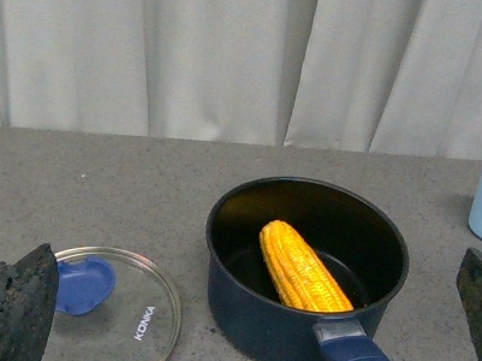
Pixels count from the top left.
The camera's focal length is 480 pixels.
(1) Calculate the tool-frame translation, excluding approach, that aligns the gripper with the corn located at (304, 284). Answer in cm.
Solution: Right: 6.8 cm; down: 21.0 cm.
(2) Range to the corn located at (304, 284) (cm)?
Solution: 39.7 cm.
